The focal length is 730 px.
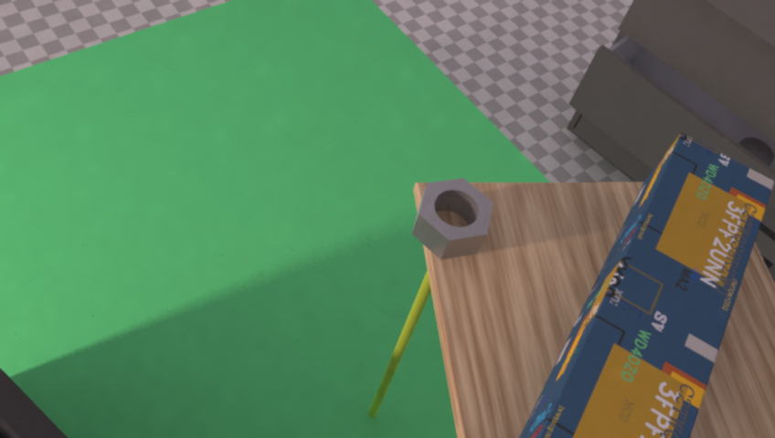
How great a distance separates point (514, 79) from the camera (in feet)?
5.693

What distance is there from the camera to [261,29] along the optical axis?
0.803 m

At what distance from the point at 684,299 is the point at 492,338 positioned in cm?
8.0

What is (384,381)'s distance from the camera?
1.695ft

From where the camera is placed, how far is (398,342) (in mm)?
465

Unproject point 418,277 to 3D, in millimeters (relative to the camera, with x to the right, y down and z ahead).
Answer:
(28, 53, 656)

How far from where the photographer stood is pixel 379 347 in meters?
0.612

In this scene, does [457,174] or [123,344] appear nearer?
[123,344]

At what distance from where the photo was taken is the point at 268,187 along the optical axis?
685 millimetres

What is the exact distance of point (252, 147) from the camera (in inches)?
27.91

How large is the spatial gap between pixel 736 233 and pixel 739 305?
49mm

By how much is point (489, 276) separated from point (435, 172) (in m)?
0.402

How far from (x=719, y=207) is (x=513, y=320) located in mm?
105

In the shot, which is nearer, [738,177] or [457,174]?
[738,177]

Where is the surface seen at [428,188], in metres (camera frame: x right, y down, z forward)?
(0.019, -0.014, 0.335)

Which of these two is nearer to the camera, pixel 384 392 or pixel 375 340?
pixel 384 392

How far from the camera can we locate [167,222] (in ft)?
2.120
